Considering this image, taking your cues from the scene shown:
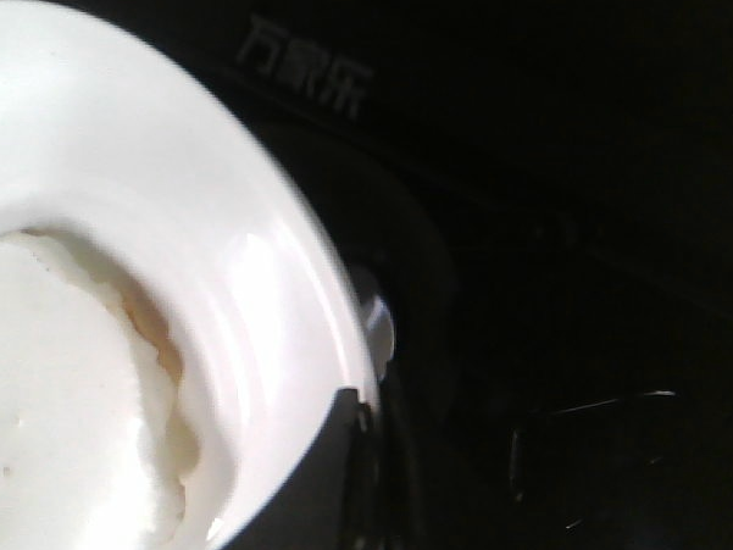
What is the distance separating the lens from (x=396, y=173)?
184 mm

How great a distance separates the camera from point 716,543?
6.75 inches

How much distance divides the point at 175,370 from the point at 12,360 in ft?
0.14

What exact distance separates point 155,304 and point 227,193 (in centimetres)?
3.4

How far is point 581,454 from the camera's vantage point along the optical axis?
0.18m

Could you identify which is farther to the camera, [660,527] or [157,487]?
[660,527]

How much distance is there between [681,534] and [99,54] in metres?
0.20

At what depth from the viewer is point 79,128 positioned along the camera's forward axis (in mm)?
148

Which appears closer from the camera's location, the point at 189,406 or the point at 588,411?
the point at 189,406

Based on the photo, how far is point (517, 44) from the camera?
0.569 ft

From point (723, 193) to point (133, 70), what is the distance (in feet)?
0.51

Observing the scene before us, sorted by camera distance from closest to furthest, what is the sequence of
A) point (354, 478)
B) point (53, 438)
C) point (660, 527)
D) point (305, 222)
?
point (354, 478)
point (305, 222)
point (53, 438)
point (660, 527)

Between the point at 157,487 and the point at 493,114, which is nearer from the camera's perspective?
the point at 157,487

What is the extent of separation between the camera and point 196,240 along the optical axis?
0.14 m

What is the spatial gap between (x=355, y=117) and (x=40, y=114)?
85 millimetres

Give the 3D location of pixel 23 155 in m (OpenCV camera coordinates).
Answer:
(-0.088, -0.031, 0.156)

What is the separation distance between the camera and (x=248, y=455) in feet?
0.48

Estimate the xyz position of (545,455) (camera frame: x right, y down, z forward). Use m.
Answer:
(0.054, 0.054, 0.181)

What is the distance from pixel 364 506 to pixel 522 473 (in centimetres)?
11.5

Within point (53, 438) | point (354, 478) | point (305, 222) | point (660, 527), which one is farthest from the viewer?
point (660, 527)

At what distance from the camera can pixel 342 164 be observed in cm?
18.7

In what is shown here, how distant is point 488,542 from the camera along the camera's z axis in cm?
6.4

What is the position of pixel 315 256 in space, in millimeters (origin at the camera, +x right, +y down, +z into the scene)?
(-11, -4, 129)
